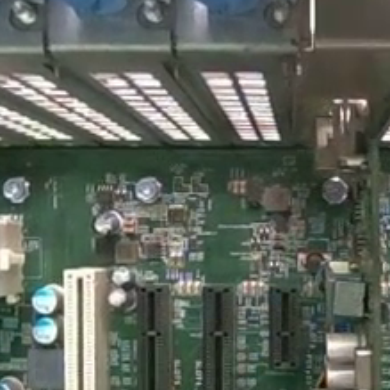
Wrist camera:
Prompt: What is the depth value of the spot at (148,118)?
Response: 7 inches

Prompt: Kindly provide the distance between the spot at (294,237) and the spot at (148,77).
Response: 4 inches

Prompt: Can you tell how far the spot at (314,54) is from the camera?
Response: 4 inches

